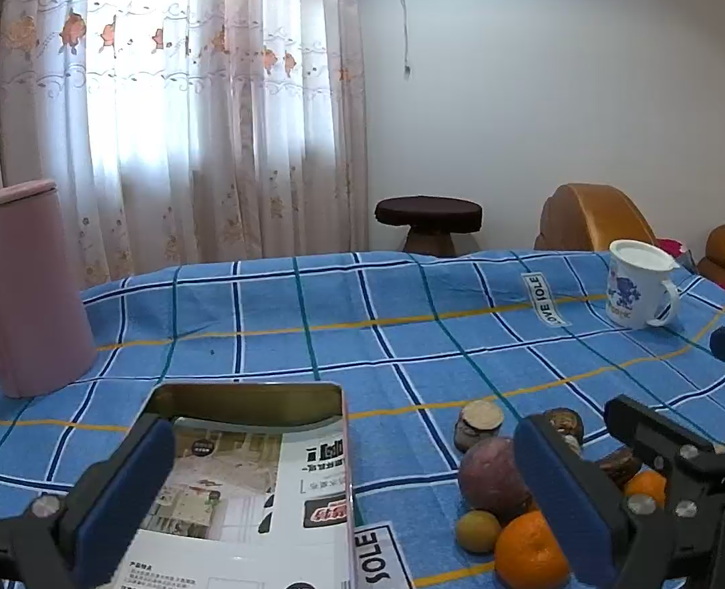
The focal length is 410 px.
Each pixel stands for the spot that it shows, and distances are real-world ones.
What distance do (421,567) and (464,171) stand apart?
8.355ft

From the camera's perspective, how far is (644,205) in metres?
2.124

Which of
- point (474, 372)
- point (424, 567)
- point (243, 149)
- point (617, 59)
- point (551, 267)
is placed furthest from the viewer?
point (617, 59)

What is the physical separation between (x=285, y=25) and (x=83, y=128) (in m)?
1.204

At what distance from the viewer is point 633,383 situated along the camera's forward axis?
13.43 inches

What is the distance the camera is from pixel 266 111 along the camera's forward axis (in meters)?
1.602

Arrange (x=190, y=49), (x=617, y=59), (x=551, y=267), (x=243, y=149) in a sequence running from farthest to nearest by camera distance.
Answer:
1. (x=617, y=59)
2. (x=243, y=149)
3. (x=190, y=49)
4. (x=551, y=267)

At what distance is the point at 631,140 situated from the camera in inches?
79.65

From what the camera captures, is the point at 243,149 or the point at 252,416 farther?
the point at 243,149

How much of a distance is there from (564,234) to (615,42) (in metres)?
1.519

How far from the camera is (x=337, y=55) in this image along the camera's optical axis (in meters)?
2.055

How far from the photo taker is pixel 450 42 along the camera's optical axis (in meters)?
2.197

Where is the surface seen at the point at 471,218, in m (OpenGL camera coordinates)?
(0.587, 0.409, -2.120)

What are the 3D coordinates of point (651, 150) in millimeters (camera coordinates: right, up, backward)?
(1833, 912, -1991)

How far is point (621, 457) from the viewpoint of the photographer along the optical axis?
223 millimetres

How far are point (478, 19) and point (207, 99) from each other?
6.038 feet

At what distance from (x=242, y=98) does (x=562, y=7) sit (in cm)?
205.1

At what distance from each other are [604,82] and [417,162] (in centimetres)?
137.1

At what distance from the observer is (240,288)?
47.8 cm

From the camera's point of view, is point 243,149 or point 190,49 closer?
point 190,49

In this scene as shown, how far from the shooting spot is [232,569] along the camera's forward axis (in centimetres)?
18.6

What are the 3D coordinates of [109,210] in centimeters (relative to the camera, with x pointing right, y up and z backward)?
(-72.6, 24.8, -100.1)

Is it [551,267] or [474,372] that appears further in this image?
[551,267]
